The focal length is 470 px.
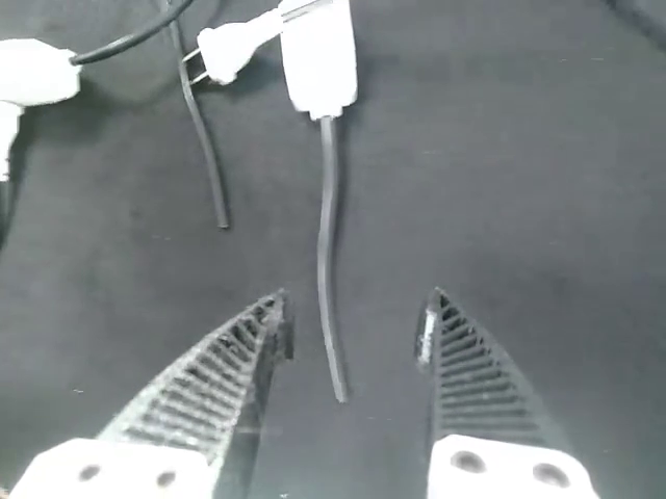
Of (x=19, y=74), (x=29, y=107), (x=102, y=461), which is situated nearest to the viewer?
(x=102, y=461)

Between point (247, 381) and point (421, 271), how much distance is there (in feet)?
0.441

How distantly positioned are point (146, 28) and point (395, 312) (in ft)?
0.579

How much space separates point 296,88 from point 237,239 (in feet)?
0.242

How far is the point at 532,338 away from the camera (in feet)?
0.685

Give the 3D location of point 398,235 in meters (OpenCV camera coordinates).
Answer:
(0.033, -0.003, 0.217)

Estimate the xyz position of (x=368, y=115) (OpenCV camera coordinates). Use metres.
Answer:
(0.020, -0.060, 0.224)

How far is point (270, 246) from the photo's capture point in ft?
0.726

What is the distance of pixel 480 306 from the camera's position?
212 millimetres

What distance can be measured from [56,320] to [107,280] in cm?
3.1

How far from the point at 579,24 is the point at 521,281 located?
0.123m

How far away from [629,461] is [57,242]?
0.906ft

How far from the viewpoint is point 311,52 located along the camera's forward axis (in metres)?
0.210

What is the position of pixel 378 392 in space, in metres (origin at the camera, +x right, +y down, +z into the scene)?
(0.023, 0.067, 0.211)

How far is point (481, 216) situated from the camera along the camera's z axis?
0.215 metres

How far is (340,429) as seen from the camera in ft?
0.692

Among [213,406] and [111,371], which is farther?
[111,371]

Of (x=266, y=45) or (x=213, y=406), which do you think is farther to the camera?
(x=266, y=45)

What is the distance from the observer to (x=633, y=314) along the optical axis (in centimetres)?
20.7

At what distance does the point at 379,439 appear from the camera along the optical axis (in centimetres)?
20.9

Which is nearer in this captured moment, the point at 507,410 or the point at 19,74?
the point at 507,410

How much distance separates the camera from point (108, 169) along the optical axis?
23.0cm

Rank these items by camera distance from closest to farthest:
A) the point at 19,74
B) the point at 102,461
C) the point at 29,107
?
the point at 102,461, the point at 19,74, the point at 29,107
